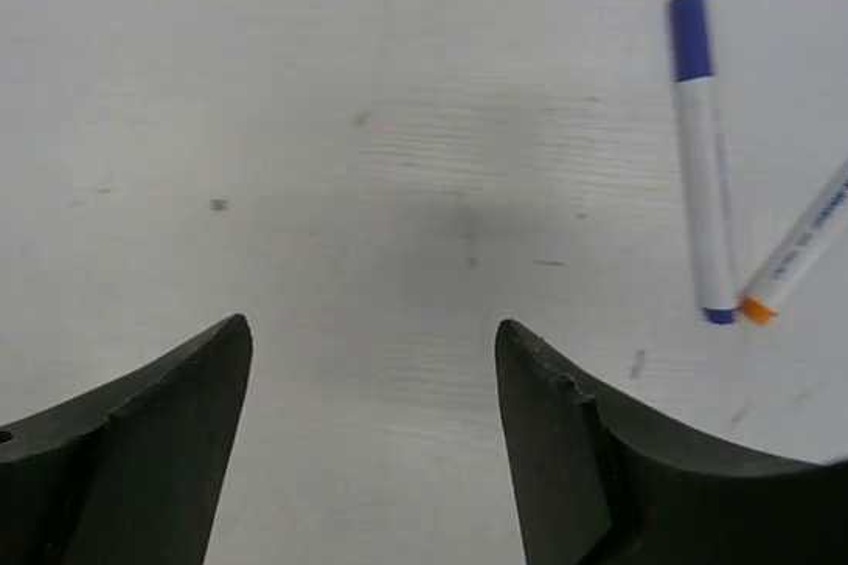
Sideways move to line up with the blue cap at pixel 687,10, please. (Unit: millimeters) Use signs: + is right.

110

In a straight line, how far is the tiny orange plastic cap at pixel 757,312 from the fingertips? (Unit: millimeters)

169

Can you tell how far the blue cap at pixel 687,10 is from the camera? (Unit: millimeters)

217

